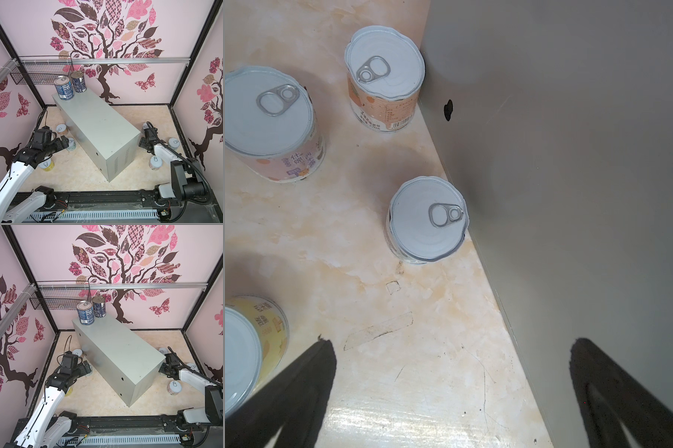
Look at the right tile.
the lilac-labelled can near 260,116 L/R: Left
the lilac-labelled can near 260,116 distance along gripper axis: 15.2 cm
